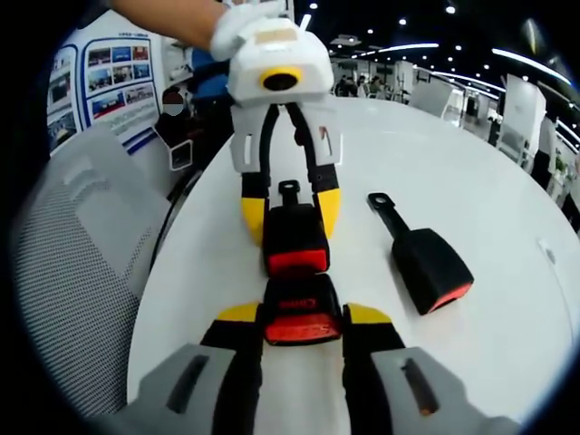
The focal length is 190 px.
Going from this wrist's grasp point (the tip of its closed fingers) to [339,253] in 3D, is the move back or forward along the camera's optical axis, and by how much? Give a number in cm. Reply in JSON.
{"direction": "forward", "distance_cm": 4.4}

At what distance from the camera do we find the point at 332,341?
0.359 ft

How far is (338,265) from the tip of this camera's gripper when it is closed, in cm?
5.2

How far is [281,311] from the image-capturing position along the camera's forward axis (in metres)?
0.106

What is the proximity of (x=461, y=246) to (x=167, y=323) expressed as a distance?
1.006 ft

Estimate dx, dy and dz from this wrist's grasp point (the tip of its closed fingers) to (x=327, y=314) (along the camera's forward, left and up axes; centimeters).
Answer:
(-2.3, -1.4, 0.8)

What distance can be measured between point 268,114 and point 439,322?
0.747 ft

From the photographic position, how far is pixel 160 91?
134.3 cm

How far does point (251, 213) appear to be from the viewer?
0.165 m

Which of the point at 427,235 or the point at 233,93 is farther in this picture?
the point at 427,235

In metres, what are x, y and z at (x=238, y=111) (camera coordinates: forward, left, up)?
(0.140, 0.050, 0.095)

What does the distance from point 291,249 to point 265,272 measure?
4.1 centimetres

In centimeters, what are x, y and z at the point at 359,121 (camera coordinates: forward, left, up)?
(54.2, -20.2, 32.7)

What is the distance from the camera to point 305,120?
14.7cm

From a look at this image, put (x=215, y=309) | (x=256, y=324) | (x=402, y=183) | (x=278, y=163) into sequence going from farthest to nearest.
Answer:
(x=278, y=163) > (x=402, y=183) > (x=215, y=309) > (x=256, y=324)

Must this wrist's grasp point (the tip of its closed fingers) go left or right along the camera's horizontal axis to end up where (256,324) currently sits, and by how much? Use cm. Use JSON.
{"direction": "left", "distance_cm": 2.4}

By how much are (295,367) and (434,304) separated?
103 millimetres

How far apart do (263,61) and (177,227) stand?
0.215m

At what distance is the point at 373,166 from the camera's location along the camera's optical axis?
0.294 meters

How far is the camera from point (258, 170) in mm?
156

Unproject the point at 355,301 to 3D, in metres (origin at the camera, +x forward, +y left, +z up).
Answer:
(0.133, -0.045, -0.061)

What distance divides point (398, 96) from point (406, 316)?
6.390 meters

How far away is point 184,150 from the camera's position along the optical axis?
1.442m

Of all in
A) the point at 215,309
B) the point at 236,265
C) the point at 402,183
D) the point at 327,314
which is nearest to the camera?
the point at 327,314

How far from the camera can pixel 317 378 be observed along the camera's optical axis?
9.3 centimetres

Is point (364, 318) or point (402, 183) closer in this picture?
point (364, 318)
